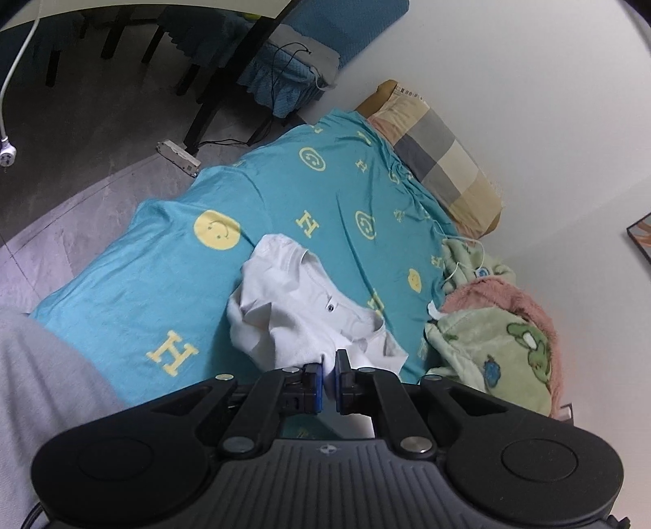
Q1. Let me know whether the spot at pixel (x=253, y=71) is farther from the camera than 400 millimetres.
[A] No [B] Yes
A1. [B] Yes

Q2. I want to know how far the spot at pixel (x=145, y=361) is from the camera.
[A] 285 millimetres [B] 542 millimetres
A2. [A] 285 millimetres

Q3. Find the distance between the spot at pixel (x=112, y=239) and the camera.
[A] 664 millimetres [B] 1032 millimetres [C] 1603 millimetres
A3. [A] 664 millimetres

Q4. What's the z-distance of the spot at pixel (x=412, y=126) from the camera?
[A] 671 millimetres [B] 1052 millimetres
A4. [B] 1052 millimetres

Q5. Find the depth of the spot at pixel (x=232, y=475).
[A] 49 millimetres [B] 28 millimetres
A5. [A] 49 millimetres

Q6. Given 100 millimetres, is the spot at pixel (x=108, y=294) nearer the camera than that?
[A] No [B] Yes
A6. [A] No

